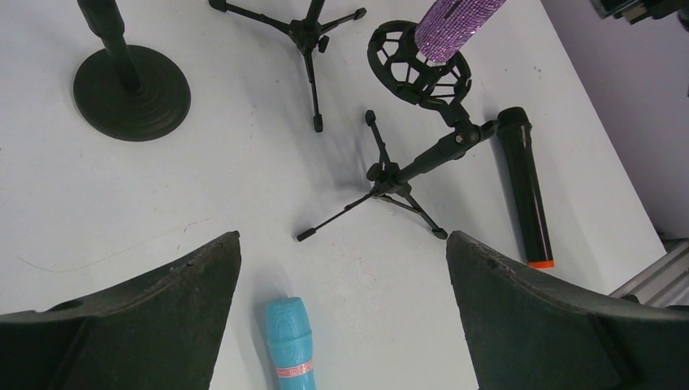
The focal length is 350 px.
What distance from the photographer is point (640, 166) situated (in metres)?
0.671

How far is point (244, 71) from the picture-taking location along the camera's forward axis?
432mm

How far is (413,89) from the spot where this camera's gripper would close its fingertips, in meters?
0.181

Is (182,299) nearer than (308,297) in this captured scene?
Yes

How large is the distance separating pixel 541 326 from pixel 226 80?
0.427m

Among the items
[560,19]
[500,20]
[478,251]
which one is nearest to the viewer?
[478,251]

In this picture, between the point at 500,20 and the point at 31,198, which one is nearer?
the point at 31,198

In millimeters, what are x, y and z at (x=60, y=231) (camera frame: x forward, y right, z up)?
(327, -271, -34)

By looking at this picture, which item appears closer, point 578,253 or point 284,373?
point 284,373

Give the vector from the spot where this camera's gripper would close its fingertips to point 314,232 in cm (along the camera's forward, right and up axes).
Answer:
(25.0, -3.6, -2.4)

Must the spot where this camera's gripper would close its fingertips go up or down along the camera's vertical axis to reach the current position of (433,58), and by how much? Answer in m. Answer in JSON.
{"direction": "up", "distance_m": 0.128}

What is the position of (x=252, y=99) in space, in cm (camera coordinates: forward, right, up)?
(42.6, -11.6, 11.7)

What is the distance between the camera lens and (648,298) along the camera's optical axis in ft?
1.894

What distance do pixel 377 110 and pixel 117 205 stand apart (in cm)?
33.2

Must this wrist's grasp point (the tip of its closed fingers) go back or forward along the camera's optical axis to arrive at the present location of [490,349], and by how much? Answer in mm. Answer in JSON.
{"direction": "back", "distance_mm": 45}

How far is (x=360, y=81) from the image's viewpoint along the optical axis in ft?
1.603

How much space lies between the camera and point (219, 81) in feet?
1.372

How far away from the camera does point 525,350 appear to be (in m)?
0.084

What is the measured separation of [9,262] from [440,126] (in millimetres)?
513

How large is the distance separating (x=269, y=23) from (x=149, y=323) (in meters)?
0.443

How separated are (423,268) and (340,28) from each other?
0.356 metres

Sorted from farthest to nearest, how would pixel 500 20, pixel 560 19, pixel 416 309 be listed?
pixel 560 19, pixel 500 20, pixel 416 309

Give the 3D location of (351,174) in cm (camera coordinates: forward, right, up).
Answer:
(44.7, 0.6, 2.7)

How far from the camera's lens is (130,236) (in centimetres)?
34.5

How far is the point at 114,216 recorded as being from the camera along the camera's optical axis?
345 mm

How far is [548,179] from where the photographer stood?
0.568 metres

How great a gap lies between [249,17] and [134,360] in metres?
0.458
